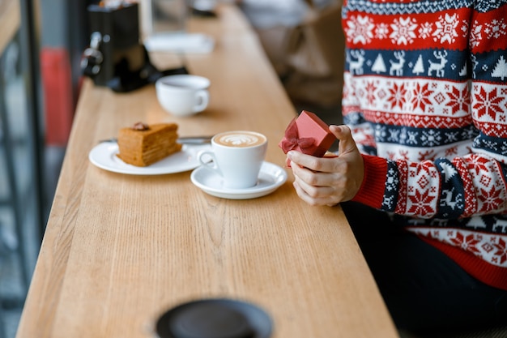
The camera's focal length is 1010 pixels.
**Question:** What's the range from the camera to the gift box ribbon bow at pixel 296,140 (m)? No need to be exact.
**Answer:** Approx. 1.50 m.

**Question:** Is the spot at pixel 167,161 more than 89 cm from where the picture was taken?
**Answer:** Yep.

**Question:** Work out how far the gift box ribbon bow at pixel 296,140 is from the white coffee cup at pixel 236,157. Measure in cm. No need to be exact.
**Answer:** Approx. 11 cm.

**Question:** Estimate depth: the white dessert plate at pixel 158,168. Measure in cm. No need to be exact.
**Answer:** Approx. 167 cm.

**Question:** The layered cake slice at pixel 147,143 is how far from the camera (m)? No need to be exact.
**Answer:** Approx. 1.68 m.

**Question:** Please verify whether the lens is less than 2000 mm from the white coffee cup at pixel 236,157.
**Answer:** Yep.

